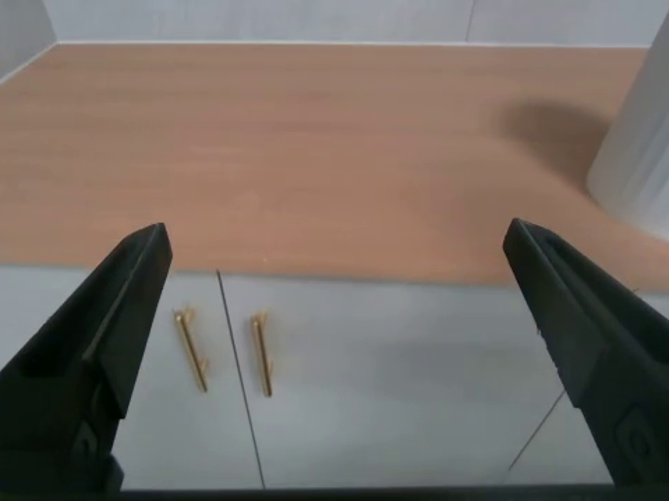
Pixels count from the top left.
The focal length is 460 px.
Of the spot at pixel (356, 382) and the spot at pixel (258, 251), the one in front from the camera's view is the spot at pixel (258, 251).
Seen from the camera, of the spot at pixel (190, 178) and the spot at pixel (208, 237) the further one is the spot at pixel (190, 178).
Out of the spot at pixel (225, 466) and the spot at pixel (383, 152), closest to the camera is the spot at pixel (383, 152).
The depth at the spot at pixel (148, 75) is 29 inches.
Measured point to point, the spot at pixel (258, 251) and the spot at pixel (190, 178) are 6 inches apart.
